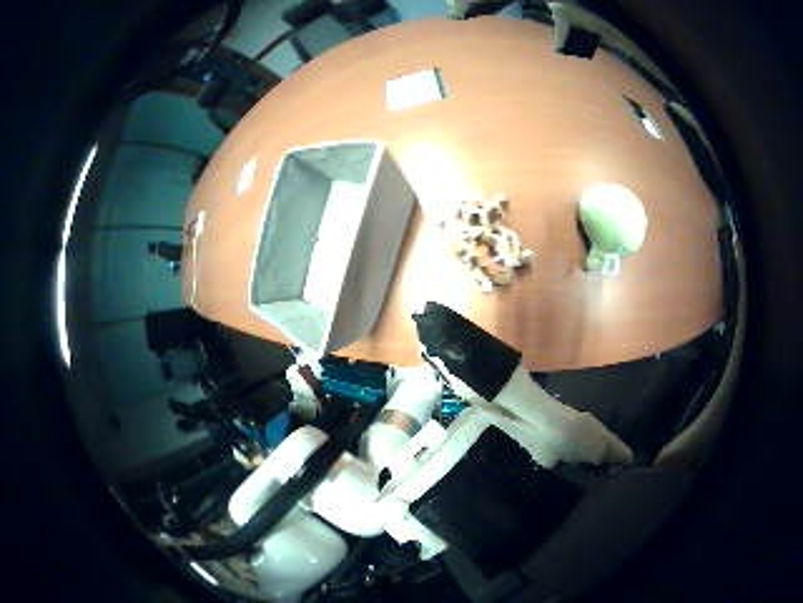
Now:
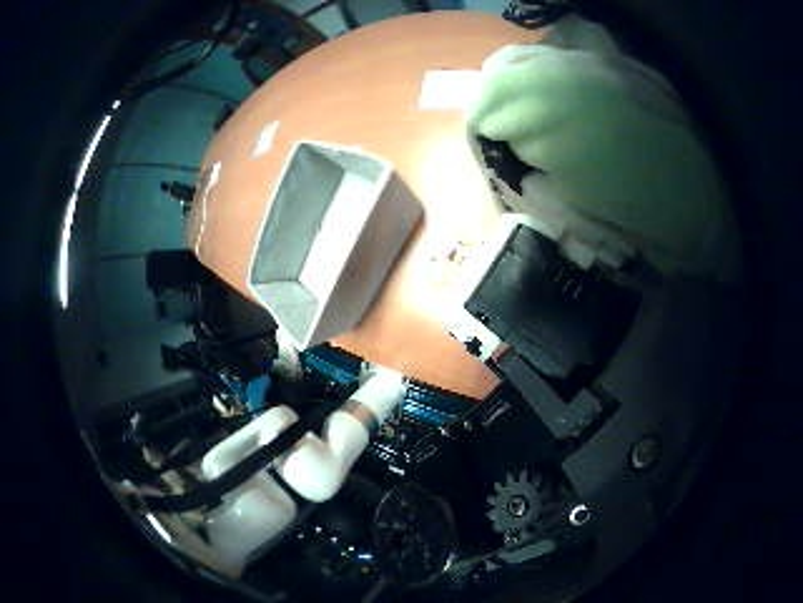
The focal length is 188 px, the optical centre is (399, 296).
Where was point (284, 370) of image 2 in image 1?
[302, 410]
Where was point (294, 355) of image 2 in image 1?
[311, 391]
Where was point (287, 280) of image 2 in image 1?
[290, 298]
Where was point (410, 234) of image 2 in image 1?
[409, 221]
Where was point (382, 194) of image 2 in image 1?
[379, 172]
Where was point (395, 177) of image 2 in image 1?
[387, 155]
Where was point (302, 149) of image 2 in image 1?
[289, 160]
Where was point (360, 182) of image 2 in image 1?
[348, 186]
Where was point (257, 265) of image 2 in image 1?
[257, 284]
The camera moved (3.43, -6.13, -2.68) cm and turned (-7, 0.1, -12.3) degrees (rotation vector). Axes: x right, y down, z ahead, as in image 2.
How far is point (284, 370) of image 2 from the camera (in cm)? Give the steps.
Same point in image 1: (302, 410)
Lens distortion: too large to triangulate
Depth ~ 124.8 cm
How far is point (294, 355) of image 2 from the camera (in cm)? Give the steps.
Same point in image 1: (311, 391)
Lens distortion: too large to triangulate
Depth ~ 118.7 cm
